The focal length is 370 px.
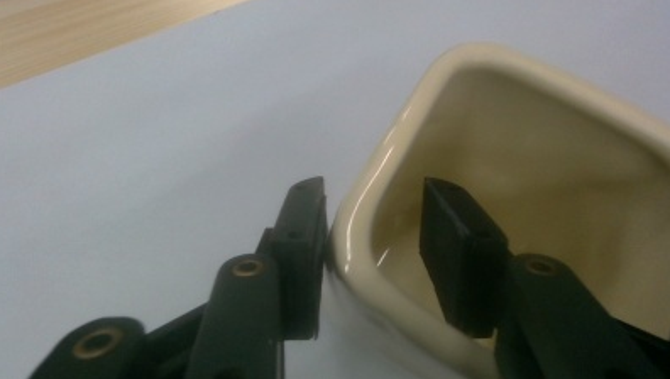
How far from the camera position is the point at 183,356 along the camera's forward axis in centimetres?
6.3

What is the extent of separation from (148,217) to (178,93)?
0.076m

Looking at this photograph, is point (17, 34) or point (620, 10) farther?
point (620, 10)

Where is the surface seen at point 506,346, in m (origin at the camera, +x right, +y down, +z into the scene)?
(0.031, 0.029, 0.067)

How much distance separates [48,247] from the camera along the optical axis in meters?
0.177

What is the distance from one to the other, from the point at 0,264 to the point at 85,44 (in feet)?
0.515

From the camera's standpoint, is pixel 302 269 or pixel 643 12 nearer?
pixel 302 269

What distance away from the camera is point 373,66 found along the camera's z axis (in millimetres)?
234

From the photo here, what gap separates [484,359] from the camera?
7.3 cm

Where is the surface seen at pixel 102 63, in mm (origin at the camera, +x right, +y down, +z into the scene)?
(-140, -76, 220)

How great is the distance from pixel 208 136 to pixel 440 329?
170 millimetres

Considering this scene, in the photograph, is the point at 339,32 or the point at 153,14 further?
the point at 153,14

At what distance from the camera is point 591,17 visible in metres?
0.268

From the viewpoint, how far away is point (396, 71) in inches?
9.21

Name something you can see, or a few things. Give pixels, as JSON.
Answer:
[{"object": "cup", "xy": [530, 153]}]

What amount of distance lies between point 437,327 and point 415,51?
207mm

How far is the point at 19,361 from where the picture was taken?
0.159 m

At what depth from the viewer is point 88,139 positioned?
0.200 metres
